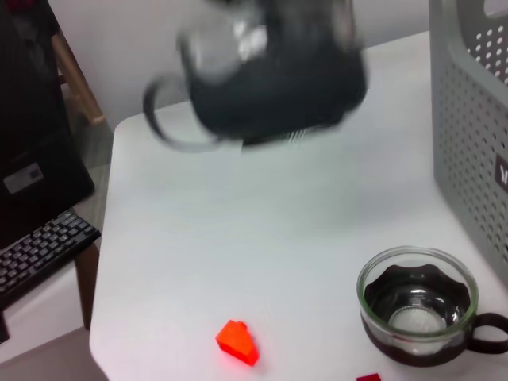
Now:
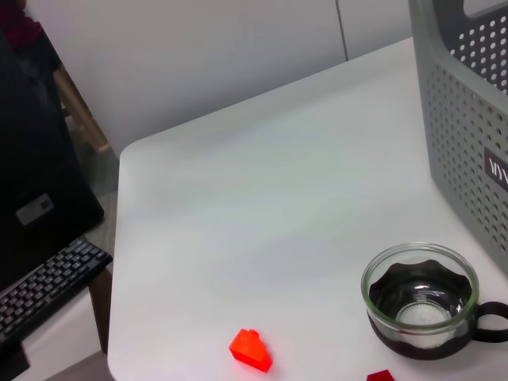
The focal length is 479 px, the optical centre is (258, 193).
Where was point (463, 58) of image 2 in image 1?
[478, 58]
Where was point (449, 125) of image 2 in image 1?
[460, 128]
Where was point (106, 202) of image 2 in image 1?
[98, 175]
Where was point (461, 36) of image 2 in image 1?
[478, 35]
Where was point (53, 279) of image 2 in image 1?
[38, 251]
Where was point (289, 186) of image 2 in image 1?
[287, 176]
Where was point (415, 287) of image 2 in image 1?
[411, 291]
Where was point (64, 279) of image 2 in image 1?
[50, 251]
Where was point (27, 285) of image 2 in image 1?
[11, 254]
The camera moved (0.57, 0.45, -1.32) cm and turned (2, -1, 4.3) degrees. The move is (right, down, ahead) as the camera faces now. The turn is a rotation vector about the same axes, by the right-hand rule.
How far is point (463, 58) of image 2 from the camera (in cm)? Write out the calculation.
Match in image 1: (478, 58)
Lens distortion: small
With the camera's turn undone = (478, 58) rotated by (-2, 1, -4.3) degrees = (476, 59)
Parallax in x = 476 - 463 = 13 px
Pixels from centre = 476 - 258 = 218 px
Depth = (focal length * move right - pixels from centre * move ahead) / parallax = (479 * 0.57 - 218 * (-1.32)) / 13 = (273.03 - (-287.76)) / 13 = 560.79 / 13 = 43.1 cm
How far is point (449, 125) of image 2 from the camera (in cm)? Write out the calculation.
Match in image 1: (460, 128)
Lens distortion: small
With the camera's turn undone = (460, 128) rotated by (-2, 1, -4.3) degrees = (464, 129)
Parallax in x = 464 - 449 = 15 px
Pixels from centre = 464 - 258 = 206 px
Depth = (focal length * move right - pixels from centre * move ahead) / parallax = (479 * 0.57 - 206 * (-1.32)) / 15 = (273.03 - (-271.92)) / 15 = 544.95 / 15 = 36.3 cm
